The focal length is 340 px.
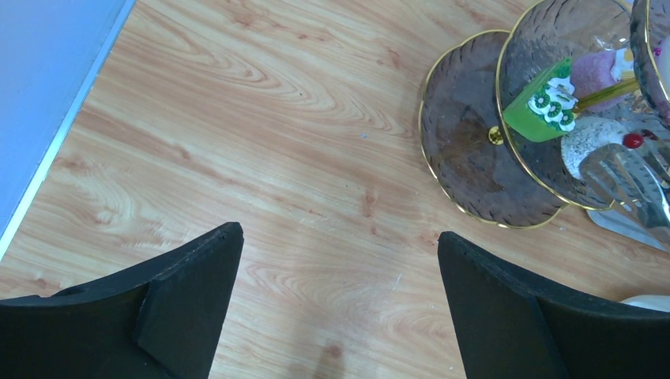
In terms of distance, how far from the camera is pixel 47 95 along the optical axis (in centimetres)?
34.5

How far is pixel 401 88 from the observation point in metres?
0.417

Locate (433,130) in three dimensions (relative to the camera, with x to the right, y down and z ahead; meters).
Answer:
(0.107, -0.072, 0.396)

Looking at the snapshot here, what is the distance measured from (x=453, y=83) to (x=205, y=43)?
287 mm

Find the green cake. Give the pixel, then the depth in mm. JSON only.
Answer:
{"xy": [546, 106], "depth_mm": 274}

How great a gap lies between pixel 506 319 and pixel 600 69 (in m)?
0.319

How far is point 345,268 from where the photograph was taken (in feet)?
1.275

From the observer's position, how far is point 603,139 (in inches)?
11.35

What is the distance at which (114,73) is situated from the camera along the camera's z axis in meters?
0.359

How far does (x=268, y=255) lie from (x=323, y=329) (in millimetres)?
103

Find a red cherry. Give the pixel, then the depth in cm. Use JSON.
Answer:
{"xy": [632, 140], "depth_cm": 28.1}

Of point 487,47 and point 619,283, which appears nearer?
point 487,47

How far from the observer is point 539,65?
12.09 inches

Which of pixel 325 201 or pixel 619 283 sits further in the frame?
pixel 619 283

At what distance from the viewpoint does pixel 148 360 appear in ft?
0.259

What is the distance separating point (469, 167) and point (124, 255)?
39.5 cm

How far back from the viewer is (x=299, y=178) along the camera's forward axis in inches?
15.21

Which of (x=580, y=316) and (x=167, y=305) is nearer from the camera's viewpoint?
(x=580, y=316)

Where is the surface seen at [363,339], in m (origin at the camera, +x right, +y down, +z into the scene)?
(0.026, 0.167, 0.386)
